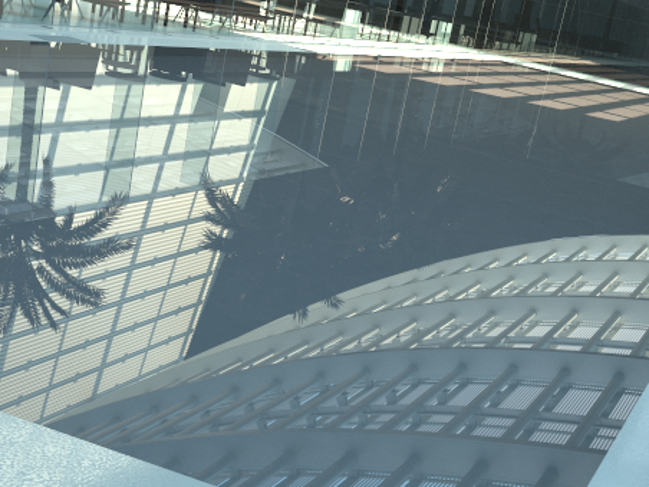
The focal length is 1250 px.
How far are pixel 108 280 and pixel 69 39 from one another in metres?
11.7

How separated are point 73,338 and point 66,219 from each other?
210cm

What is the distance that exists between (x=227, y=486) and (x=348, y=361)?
1632mm

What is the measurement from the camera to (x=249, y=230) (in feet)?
24.9

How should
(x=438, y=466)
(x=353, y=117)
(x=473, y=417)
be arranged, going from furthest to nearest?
(x=353, y=117)
(x=473, y=417)
(x=438, y=466)

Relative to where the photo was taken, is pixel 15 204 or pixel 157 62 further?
pixel 157 62

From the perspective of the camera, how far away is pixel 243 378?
4860 millimetres

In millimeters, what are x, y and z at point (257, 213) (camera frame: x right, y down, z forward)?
(-427, -181, 8175)

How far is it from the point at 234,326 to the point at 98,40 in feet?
41.9

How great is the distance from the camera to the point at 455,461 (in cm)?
441

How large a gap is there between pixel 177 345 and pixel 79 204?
2469 mm

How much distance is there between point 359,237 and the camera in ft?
26.4

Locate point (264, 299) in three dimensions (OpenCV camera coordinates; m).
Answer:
(-0.29, 0.27, 6.10)

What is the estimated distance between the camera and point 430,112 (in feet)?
57.2

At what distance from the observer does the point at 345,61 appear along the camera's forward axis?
24055 millimetres

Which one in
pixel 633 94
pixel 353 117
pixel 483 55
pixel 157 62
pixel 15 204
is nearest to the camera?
pixel 15 204

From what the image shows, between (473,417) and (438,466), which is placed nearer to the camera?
(438,466)

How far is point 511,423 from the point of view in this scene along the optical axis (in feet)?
16.3

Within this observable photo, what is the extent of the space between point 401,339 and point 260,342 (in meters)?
0.81

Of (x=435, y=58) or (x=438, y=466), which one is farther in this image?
(x=435, y=58)

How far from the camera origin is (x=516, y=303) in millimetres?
7109

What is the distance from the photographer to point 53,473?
361 cm

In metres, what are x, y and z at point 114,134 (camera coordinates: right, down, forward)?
(-1.65, -0.83, 10.14)
